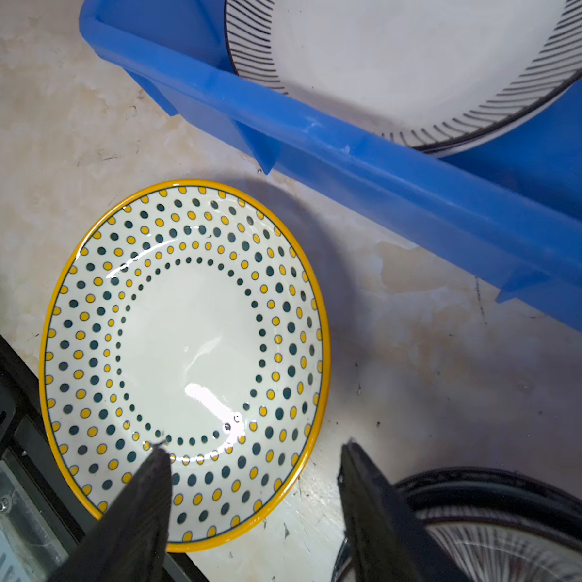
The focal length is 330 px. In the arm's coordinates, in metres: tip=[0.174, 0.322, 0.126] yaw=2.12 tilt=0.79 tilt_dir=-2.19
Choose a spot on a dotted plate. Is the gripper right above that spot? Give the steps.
Dotted plate: at (185, 344)
Going straight down, the gripper lands at: (307, 418)
Error right in the picture ≈ -0.092 m
Error up in the picture ≈ 0.038 m
Picture right, in the arm's axes = (cos(yaw), sin(yaw)) = (cos(2.12), sin(2.12)) = (-0.522, 0.853)
Picture up, in the arm's axes = (-sin(yaw), cos(yaw)) = (-0.853, -0.522)
Move = error right * picture right + error up * picture up = -0.092 * (-0.522, 0.853) + 0.038 * (-0.853, -0.522) = (0.016, -0.098) m
Target = tip + move = (0.174, 0.322) + (0.016, -0.098) = (0.190, 0.224) m
Distance to move = sqrt(0.016^2 + (-0.098)^2) = 0.099 m
Lined up (within 0.02 m)? 0.099 >= 0.02, so no
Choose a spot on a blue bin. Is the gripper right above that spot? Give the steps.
Blue bin: at (531, 225)
Going straight down, the gripper lands at: (307, 418)
Error right in the picture ≈ 0.081 m
Error up in the picture ≈ 0.062 m
Picture right, in the arm's axes = (cos(yaw), sin(yaw)) = (cos(2.12), sin(2.12)) = (-0.522, 0.853)
Picture up, in the arm's axes = (-sin(yaw), cos(yaw)) = (-0.853, -0.522)
Move = error right * picture right + error up * picture up = 0.081 * (-0.522, 0.853) + 0.062 * (-0.853, -0.522) = (-0.095, 0.037) m
Target = tip + move = (0.174, 0.322) + (-0.095, 0.037) = (0.079, 0.359) m
Distance to move = sqrt((-0.095)^2 + 0.037^2) = 0.102 m
Lined up (within 0.02 m)? 0.102 >= 0.02, so no
